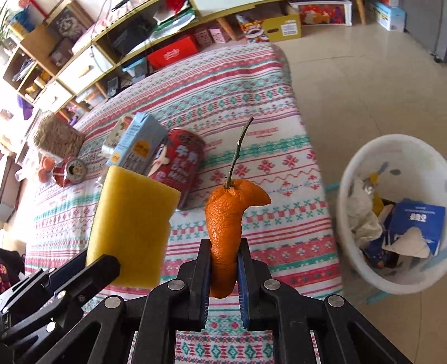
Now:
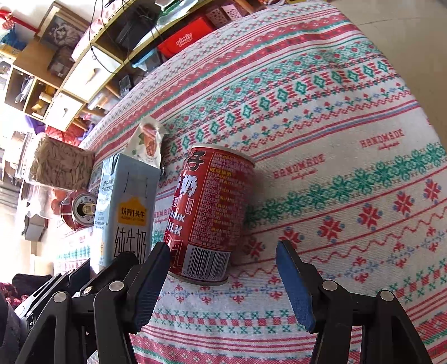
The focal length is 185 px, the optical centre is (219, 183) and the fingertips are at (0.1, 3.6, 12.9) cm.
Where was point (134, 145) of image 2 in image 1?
[116, 130]
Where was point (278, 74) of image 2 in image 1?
[213, 94]
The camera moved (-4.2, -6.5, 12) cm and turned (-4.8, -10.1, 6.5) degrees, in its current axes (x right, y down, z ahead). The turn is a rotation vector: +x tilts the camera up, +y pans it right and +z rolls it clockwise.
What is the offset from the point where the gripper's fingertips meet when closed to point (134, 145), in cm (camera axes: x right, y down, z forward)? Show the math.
In image 1: (116, 130)
Lens distortion: too large to triangulate
Estimated depth ~ 24.0 cm
Right of the camera ~ -12.2 cm
Down from the camera ~ -5.4 cm
Offset = (right, down, depth) - fingertips = (-12.2, -5.4, 24.0) - (0.1, 3.6, 12.9) = (-12.3, -9.0, 11.1) cm
Between the fingers? no
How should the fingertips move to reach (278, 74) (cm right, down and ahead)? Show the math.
In image 1: (213, 94)
Lens distortion: too large to triangulate
Estimated depth ~ 16.5 cm
Right of the camera ~ 6.3 cm
Down from the camera ~ -11.6 cm
Offset = (right, down, depth) - fingertips = (6.3, -11.6, 16.5) - (0.1, 3.6, 12.9) = (6.2, -15.2, 3.6) cm
Between the fingers? no
